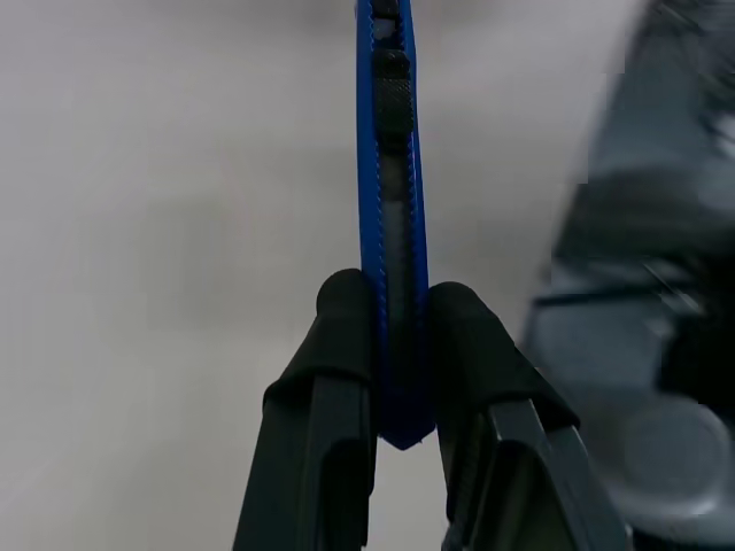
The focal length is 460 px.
The surface at [351, 323] has a depth from the camera of 8 cm.
Seen from the camera, the surface at [544, 388] lies at a depth of 7 cm.
The surface at [550, 398] lies at roughly 6 cm from the camera.
Looking through the camera, the surface at [414, 160] is about 10 cm away.
The depth of the surface at [388, 96] is 10 cm.
The distance between the lens and the surface at [392, 237] is 9 cm.
distance from the surface at [362, 247] to the surface at [544, 388] is roughly 5 cm
The scene depth at the surface at [362, 247] is 9 cm.
